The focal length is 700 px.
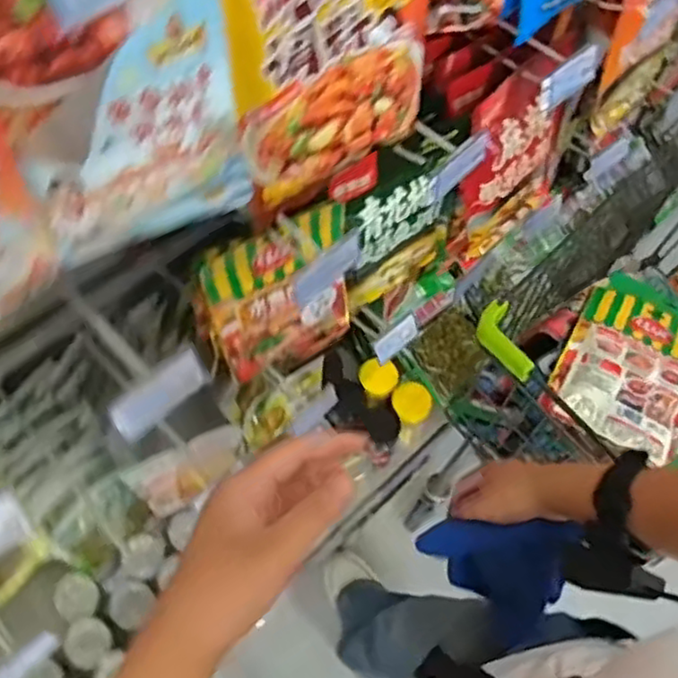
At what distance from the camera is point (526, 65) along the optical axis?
2.615ft

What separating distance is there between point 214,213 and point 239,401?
600 millimetres

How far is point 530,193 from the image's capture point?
0.969 m

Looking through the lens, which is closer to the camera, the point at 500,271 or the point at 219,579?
the point at 219,579

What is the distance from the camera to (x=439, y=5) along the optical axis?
649 millimetres

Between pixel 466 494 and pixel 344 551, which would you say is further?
pixel 344 551

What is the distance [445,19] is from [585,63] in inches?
7.44

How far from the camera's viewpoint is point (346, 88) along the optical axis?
495 millimetres

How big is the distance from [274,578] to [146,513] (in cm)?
80.7

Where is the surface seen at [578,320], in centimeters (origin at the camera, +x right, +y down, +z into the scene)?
(29.5, -2.3, 85.3)

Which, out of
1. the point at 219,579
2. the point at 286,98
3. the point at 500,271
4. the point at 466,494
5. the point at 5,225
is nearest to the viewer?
the point at 219,579

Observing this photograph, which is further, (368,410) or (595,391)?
(368,410)

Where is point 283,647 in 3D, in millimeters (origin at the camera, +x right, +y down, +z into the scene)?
(-95, 534, 1228)

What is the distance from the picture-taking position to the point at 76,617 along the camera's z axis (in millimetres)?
1054

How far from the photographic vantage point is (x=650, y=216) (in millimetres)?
1598

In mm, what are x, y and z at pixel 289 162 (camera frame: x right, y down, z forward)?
(-37, -132, 520)

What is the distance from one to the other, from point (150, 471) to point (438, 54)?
26.30 inches

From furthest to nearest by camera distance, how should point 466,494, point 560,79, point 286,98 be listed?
point 560,79
point 466,494
point 286,98

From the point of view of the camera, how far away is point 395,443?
4.125ft

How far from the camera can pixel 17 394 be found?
963 millimetres

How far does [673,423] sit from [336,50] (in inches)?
22.04

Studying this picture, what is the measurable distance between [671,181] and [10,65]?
62.52 inches

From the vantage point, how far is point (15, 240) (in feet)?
1.330
